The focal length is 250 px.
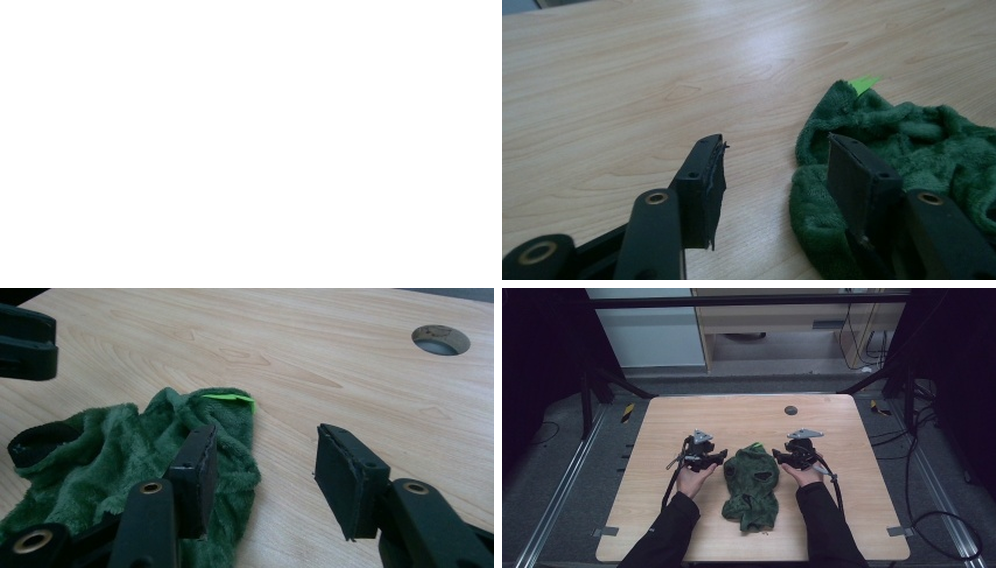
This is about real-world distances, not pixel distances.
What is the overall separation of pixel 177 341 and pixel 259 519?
219 millimetres

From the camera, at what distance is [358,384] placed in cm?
22.2

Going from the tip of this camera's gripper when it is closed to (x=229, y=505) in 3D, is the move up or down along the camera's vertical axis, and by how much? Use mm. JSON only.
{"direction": "down", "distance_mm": 38}

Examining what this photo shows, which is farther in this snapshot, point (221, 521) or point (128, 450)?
point (128, 450)

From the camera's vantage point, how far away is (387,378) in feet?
0.73

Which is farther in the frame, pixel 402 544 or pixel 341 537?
pixel 341 537

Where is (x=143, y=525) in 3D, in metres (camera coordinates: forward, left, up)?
(0.055, 0.023, -0.021)

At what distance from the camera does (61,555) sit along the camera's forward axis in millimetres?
51

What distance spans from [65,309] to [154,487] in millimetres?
422

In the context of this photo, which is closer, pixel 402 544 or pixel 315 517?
pixel 402 544

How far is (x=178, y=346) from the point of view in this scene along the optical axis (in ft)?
0.93

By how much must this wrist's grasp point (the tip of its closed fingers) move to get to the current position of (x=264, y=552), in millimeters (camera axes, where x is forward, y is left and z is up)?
(40, -2, -68)

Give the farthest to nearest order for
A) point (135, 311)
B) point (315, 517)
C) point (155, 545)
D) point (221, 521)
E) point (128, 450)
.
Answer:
point (135, 311)
point (128, 450)
point (315, 517)
point (221, 521)
point (155, 545)

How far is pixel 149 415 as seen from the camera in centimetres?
21.0

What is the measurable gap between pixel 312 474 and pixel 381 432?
64mm

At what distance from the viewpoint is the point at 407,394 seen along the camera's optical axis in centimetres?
20.9

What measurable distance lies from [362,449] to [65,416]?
26.1 centimetres

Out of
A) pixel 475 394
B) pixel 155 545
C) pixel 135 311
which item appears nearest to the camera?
pixel 155 545

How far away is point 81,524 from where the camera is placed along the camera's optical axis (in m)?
0.14

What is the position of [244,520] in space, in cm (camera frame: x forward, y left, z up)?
(14.7, 0.1, -5.4)

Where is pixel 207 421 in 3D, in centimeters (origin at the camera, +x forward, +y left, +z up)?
(18.2, 2.8, 0.4)

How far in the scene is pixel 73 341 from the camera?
0.31 metres

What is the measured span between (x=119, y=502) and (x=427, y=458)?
19.9 cm

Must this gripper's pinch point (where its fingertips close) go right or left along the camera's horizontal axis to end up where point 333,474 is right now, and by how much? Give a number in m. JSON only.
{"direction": "right", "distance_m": 0.022}

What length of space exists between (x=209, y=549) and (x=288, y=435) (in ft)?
0.34

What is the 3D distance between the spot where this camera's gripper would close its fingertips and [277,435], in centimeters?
8.9

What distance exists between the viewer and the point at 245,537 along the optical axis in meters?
0.16
